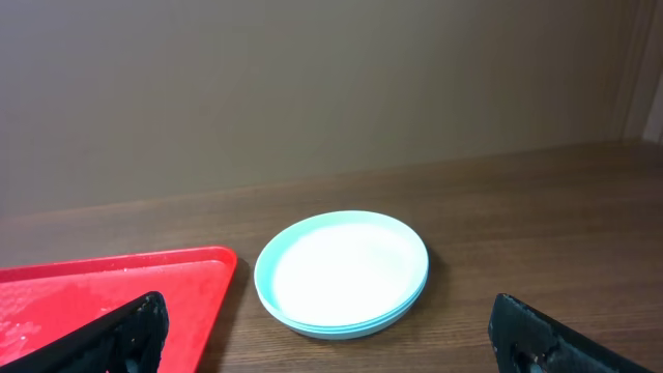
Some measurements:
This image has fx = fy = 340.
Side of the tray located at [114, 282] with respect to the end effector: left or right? left
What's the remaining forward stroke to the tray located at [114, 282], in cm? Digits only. 25.8
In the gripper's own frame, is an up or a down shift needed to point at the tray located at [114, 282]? down
